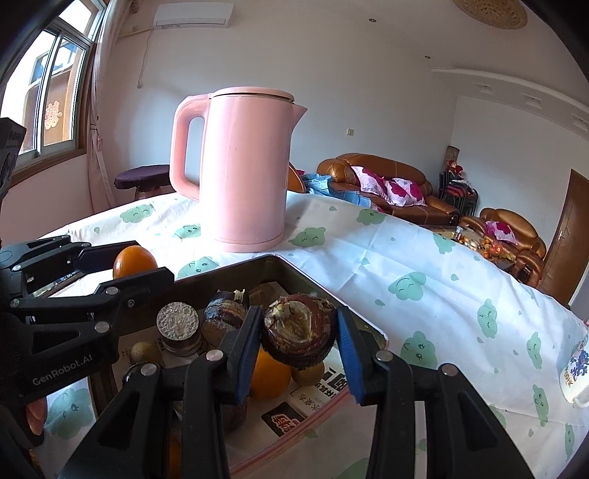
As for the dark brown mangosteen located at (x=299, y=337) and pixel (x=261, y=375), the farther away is pixel (x=261, y=375).
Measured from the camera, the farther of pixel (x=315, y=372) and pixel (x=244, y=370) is pixel (x=315, y=372).
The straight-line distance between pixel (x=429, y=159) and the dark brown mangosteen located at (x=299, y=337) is 430.9 centimetres.
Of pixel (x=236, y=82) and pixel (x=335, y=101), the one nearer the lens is pixel (x=236, y=82).
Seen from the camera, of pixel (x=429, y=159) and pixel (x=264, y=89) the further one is pixel (x=429, y=159).
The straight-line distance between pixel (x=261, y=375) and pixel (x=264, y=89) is 29.5 centimetres.
